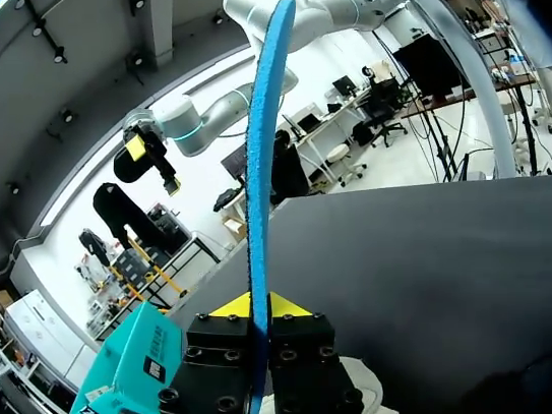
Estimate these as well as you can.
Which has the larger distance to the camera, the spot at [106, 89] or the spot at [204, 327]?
The spot at [106, 89].
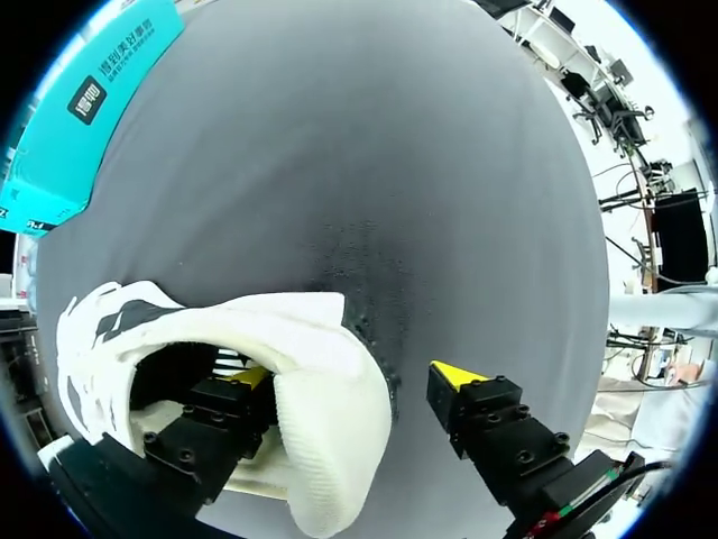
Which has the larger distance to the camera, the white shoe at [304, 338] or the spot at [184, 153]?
The spot at [184, 153].
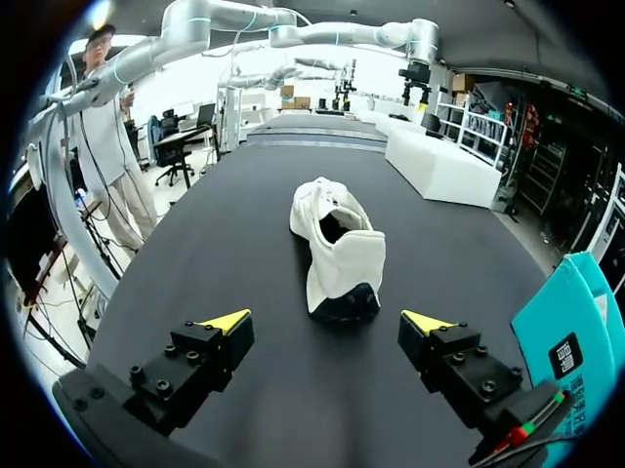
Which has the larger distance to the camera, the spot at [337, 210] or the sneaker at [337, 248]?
The spot at [337, 210].
